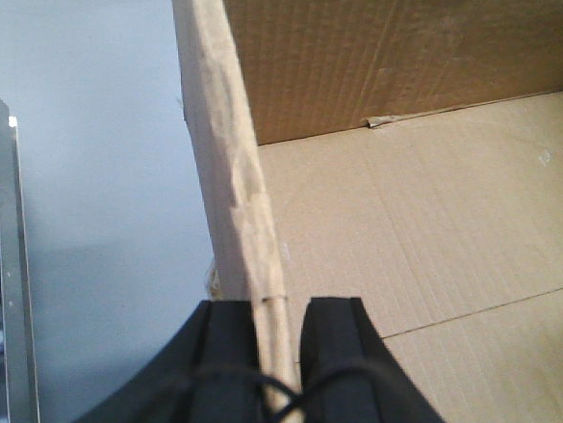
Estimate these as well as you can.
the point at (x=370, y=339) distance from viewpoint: 95 millimetres
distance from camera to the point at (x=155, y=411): 73 millimetres
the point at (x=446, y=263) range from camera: 317 millimetres
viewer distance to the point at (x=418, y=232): 325 millimetres
